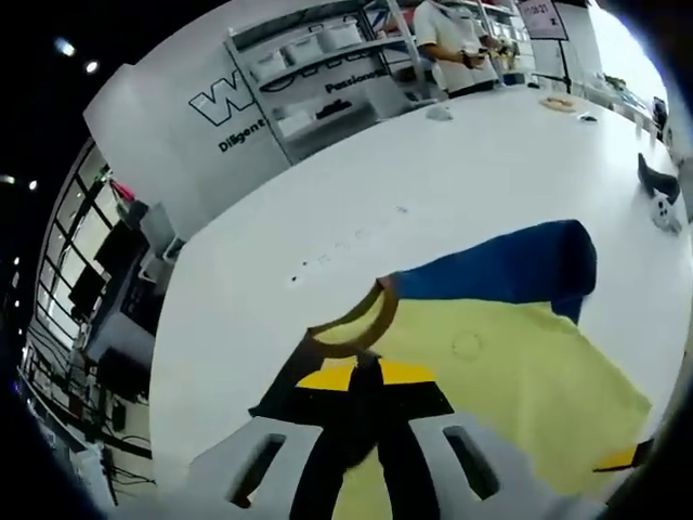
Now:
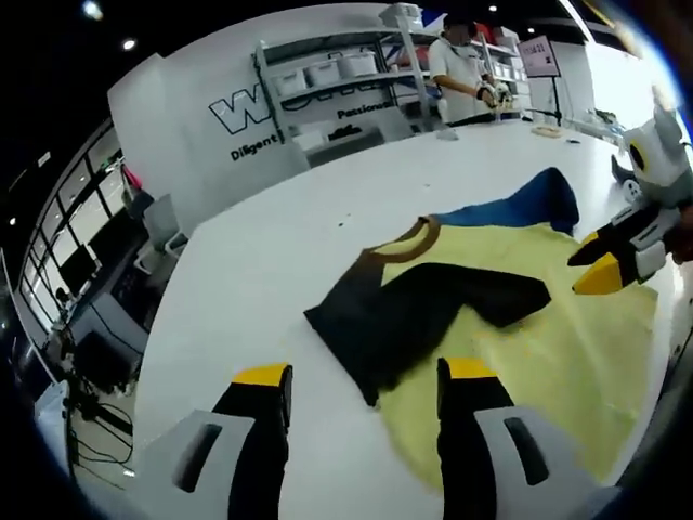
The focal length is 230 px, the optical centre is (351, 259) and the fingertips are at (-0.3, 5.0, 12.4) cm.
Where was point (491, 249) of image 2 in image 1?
[458, 345]
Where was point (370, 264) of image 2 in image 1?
[311, 355]
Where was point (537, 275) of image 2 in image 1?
[504, 396]
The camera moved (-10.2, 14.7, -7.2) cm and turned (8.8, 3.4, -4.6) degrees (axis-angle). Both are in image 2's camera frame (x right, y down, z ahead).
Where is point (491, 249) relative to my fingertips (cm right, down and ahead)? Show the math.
Same point in image 1: (458, 345)
Lens distortion: too large to triangulate
Depth ≈ 27.4 cm
Right of the camera ≈ 19.1 cm
Down from the camera ≈ -1.4 cm
From the fingertips = (right, down, depth) − fingertips = (19.1, -1.4, 27.4) − (-0.3, 5.0, 12.4) = (19.4, -6.4, 15.0) cm
Between the fingers? no
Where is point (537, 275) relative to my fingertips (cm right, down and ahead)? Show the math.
Same point in image 1: (504, 396)
Lens distortion: too large to triangulate
Depth ≈ 21.5 cm
Right of the camera ≈ 22.9 cm
Down from the camera ≈ 2.0 cm
From the fingertips = (right, down, depth) − fingertips = (22.9, 2.0, 21.5) − (-0.3, 5.0, 12.4) = (23.2, -3.0, 9.1) cm
Between the fingers? no
